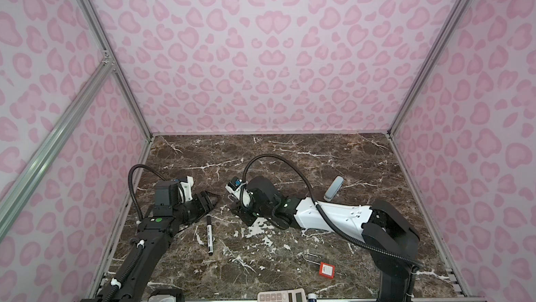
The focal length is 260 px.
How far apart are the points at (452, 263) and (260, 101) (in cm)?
93.5
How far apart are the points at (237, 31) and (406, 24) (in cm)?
58.9
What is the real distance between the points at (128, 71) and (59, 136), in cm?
43.5
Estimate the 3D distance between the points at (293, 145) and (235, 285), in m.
0.63
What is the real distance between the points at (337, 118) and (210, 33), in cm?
67.4
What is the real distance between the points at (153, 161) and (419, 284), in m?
1.09
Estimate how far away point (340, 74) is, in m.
1.04
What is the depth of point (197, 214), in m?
0.75
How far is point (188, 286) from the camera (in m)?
0.81
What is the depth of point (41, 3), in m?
0.67
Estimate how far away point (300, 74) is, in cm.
104.2
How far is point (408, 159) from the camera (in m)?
1.16
